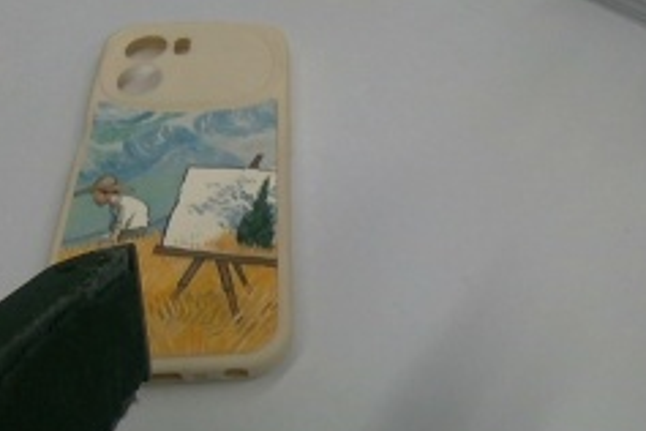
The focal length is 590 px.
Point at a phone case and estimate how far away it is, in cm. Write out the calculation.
Position in the image: (178, 181)
Edge pixels: (66, 201), (287, 201)
Apparent size = 287 - 66 = 221 px
True size ≈ 8.1 cm
Depth = focal length × true size / apparent size = 590 × 8.1 / 221 = 21.6 cm
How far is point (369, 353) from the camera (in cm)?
20.4
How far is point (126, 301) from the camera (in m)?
0.08
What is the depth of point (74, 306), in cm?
7.1
